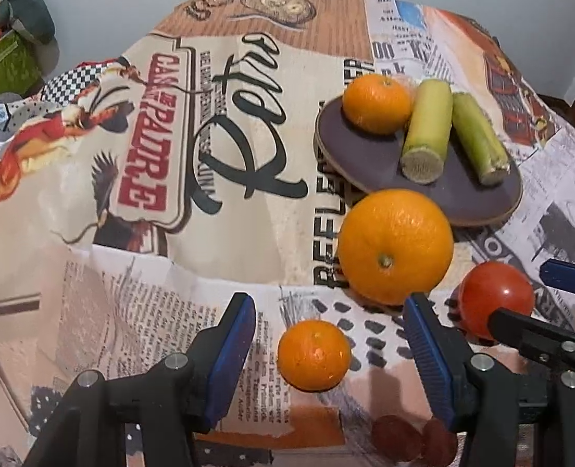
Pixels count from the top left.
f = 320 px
> If I'm looking through this camera, how far away is the printed newspaper-pattern cloth at pixel (122, 299) in millimeters?
167
> The dark plate at pixel (371, 158) vs the large orange at pixel (395, 247): is the first one nearer the camera? True or false?
false
> does the camera sit more than 80 mm from the small mandarin at pixel (314, 354)
True or false?
true
> Could you figure out which of the surface at (327, 426) and the surface at (561, 0) is farther away?
surface at (561, 0)
> Compute the depth of the red tomato at pixel (497, 299) in camera coordinates. Use millimeters.
146
> Which is closest to the camera between the surface at (536, 379) and the surface at (110, 52)?
surface at (536, 379)
